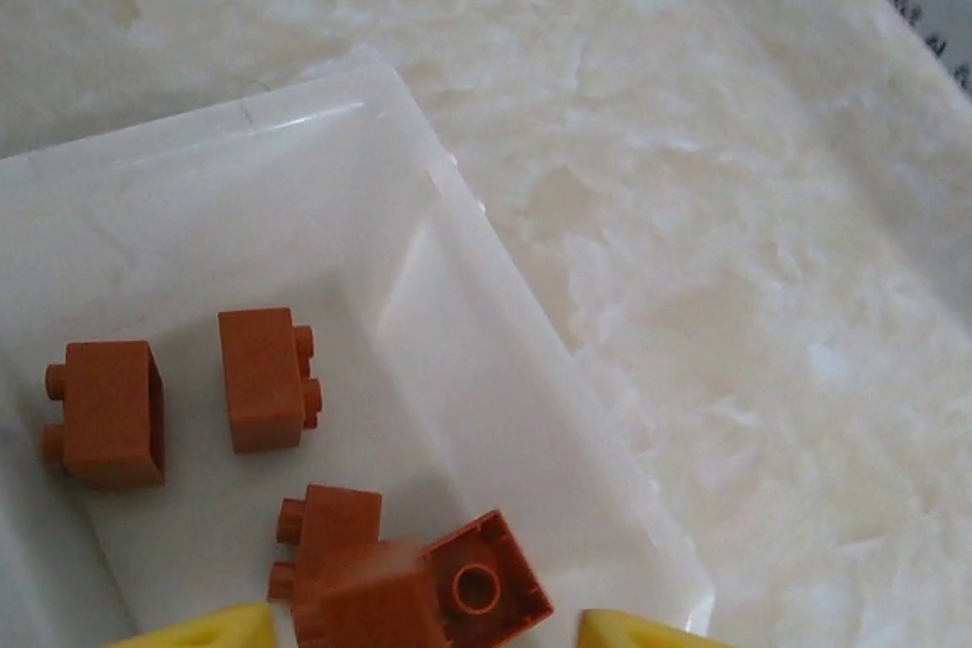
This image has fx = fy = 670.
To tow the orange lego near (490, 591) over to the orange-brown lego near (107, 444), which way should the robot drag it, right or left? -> Left.
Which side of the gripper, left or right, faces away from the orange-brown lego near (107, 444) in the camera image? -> Right.
